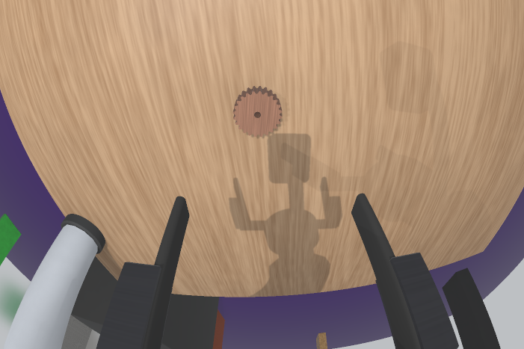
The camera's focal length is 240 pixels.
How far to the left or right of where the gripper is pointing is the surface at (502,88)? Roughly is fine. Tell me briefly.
My estimate is 0.32m right.
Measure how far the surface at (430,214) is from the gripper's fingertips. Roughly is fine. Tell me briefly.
Around 0.33m, I'd say.
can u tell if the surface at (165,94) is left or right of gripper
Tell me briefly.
Left.
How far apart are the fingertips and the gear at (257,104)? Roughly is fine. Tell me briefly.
About 0.11m straight-line.
